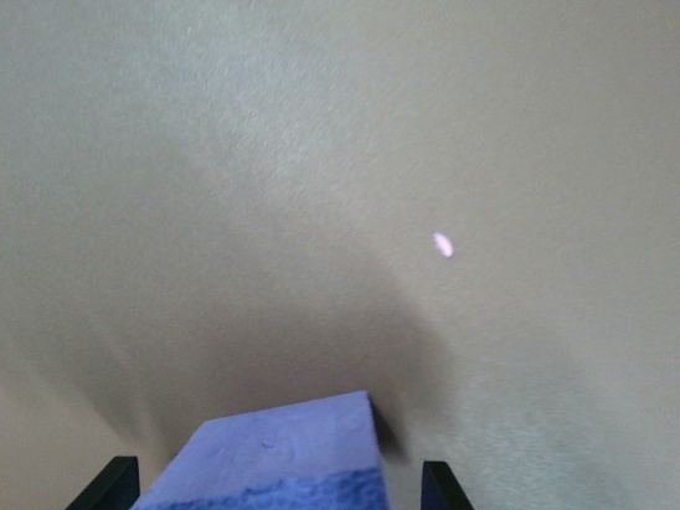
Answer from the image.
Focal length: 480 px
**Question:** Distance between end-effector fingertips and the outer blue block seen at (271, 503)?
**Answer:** approximately 0.058 meters

